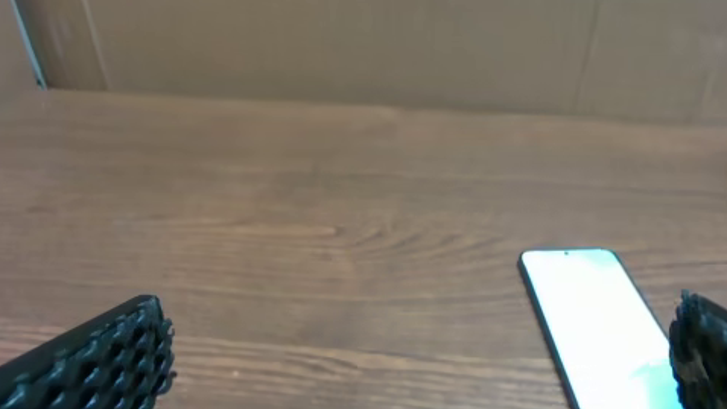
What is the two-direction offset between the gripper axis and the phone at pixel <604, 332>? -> 5.0 inches to the right, then 6.7 inches down
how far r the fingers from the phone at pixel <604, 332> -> about 10.5 inches
